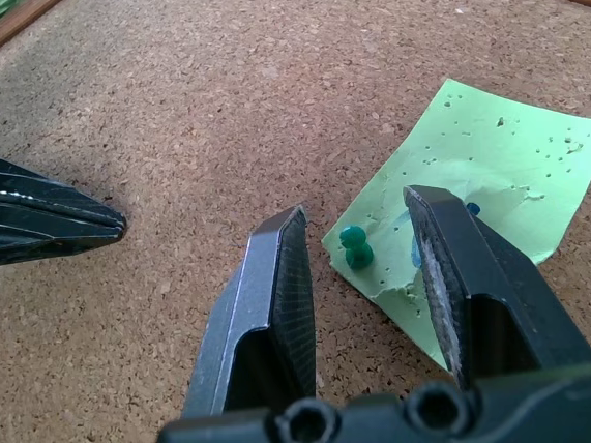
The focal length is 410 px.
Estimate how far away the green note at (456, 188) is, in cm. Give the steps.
Real span ≈ 5.2 cm
Edge pixels: (400, 145), (546, 258)
Span in pixels = √((546 − 400)² + (258 − 145)²) = 185 px
Distance from the camera = focal length × real span ÷ span in pixels = 410 × 5.2 ÷ 185 = 11.5 cm
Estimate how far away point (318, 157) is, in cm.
13.6
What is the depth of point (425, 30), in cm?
15.3
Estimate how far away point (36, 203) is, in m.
0.126
